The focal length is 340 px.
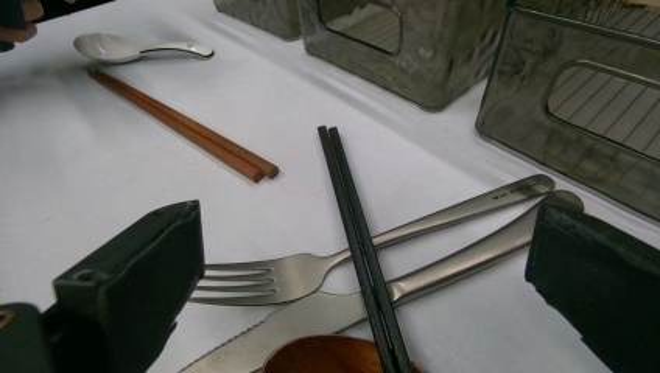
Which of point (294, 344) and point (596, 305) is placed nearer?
point (596, 305)

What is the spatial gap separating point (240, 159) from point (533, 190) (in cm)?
17.1

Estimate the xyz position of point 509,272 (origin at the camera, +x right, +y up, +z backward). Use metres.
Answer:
(0.081, -0.039, -0.151)

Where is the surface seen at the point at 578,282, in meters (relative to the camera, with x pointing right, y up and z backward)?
(0.053, -0.020, -0.071)

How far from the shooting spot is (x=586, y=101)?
0.220 meters

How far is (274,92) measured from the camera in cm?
27.4

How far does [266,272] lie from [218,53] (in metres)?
0.253

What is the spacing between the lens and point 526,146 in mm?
191

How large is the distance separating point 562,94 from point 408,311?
18.9cm

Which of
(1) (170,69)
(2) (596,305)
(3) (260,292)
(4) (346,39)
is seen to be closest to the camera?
(2) (596,305)

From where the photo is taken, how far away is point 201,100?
279mm

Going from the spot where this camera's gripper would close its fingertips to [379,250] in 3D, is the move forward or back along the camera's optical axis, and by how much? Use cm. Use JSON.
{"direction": "forward", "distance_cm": 5.4}

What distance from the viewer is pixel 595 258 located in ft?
0.218

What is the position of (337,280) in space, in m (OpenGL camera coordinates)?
(0.003, -0.044, -0.158)

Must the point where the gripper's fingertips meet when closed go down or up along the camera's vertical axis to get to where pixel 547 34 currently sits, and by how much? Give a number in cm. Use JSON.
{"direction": "up", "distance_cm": 7.5}

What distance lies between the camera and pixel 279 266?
16.5cm

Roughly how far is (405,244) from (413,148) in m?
0.071

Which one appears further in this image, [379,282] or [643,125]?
[643,125]

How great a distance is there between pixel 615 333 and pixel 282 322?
115mm

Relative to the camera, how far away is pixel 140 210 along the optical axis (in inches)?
8.00

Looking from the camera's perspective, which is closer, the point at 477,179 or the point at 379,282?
the point at 379,282

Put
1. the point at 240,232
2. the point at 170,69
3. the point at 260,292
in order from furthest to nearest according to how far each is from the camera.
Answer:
the point at 170,69
the point at 240,232
the point at 260,292

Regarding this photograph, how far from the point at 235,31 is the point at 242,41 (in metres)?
0.027

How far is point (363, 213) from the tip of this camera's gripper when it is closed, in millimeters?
65

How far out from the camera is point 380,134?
22.4 centimetres

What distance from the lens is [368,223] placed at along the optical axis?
0.586ft

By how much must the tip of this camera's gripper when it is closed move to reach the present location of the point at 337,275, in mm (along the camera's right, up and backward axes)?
(-5, -36, -47)
